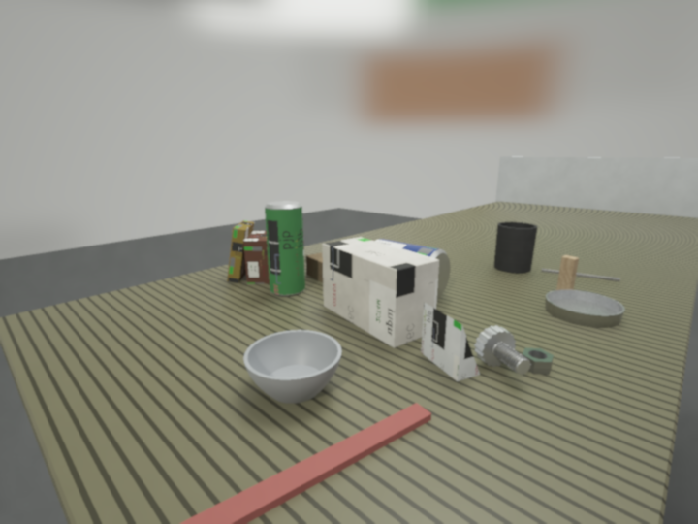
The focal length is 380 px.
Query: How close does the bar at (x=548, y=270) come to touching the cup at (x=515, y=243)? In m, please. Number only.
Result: 0.017
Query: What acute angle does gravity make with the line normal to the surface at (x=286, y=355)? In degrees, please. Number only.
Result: 58
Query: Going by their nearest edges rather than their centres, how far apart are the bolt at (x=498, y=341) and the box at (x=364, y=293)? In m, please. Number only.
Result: 0.068
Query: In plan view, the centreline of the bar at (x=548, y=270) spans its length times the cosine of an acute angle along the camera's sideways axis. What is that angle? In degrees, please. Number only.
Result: 29
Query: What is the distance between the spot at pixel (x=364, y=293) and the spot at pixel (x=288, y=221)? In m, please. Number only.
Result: 0.160
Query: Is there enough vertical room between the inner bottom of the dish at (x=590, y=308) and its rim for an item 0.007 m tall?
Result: Yes
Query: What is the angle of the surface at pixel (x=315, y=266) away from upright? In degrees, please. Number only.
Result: 1
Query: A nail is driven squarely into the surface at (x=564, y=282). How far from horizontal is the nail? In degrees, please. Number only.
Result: 0
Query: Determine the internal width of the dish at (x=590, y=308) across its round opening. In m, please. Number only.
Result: 0.084
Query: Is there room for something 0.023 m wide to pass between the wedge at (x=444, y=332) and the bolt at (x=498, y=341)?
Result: No
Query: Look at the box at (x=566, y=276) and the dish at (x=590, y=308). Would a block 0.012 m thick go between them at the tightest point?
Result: Yes
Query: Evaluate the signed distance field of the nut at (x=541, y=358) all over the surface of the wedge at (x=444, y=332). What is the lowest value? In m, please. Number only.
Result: 0.046
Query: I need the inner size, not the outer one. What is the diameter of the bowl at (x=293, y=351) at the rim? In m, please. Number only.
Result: 0.078
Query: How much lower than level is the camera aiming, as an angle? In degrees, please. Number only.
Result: 16
